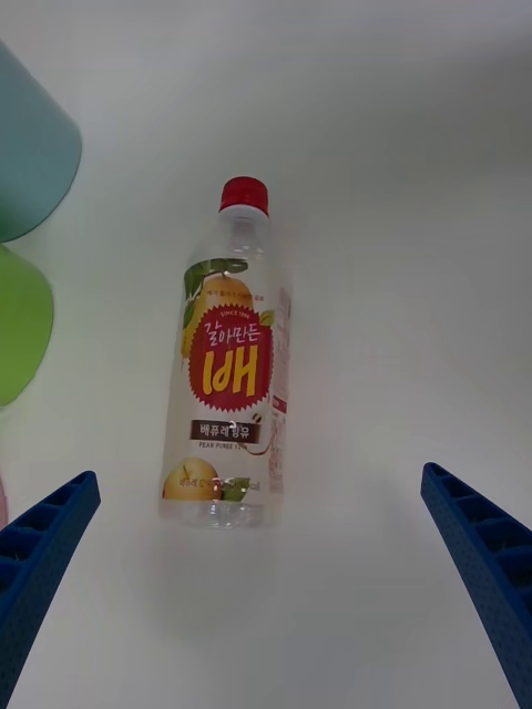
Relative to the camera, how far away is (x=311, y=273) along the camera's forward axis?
286mm

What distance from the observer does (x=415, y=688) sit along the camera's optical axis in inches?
8.12

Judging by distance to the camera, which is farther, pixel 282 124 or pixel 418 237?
pixel 282 124

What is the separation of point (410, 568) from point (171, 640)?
0.495ft

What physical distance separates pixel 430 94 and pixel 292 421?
0.758ft

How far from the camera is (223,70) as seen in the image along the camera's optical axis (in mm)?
366

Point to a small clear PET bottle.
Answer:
(227, 366)

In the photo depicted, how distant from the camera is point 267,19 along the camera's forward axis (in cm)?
36.3

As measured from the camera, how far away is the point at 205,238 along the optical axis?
26.1 cm

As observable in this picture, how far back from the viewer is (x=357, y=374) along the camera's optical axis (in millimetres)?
256

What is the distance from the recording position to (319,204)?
11.67 inches

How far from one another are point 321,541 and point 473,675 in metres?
0.089

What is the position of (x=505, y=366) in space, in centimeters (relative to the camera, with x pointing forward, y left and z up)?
(22.7, -12.6, -0.5)

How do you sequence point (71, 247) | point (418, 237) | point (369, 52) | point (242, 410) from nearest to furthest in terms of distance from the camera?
point (242, 410) → point (418, 237) → point (369, 52) → point (71, 247)

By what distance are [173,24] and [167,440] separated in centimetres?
39.6

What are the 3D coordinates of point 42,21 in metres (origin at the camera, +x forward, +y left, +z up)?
(0.482, 0.247, 0.374)

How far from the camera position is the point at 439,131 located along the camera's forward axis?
27.4cm
